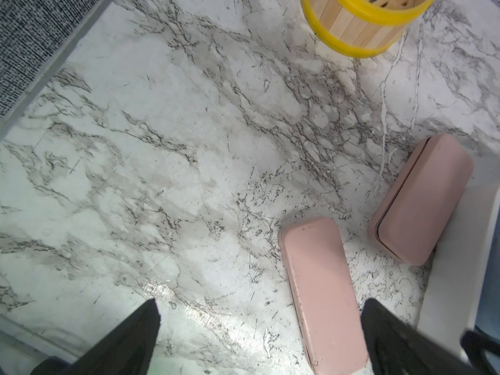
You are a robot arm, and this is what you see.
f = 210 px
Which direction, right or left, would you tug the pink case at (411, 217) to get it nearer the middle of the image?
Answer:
Left
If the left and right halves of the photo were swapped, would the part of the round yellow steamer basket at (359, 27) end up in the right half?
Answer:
No
